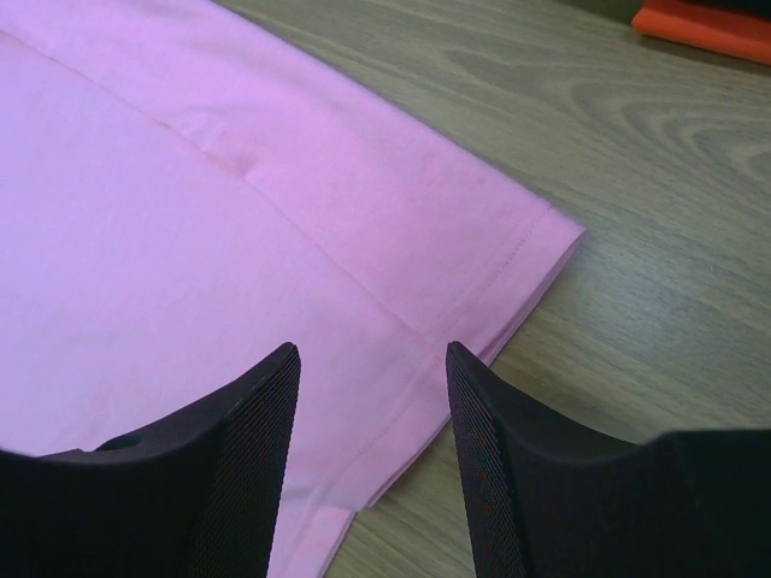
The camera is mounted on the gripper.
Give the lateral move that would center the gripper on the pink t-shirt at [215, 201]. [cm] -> left: 8.6 centimeters
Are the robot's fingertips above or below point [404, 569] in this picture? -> above
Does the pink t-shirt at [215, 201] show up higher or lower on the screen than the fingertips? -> higher
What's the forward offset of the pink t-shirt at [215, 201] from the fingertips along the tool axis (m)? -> 0.118 meters
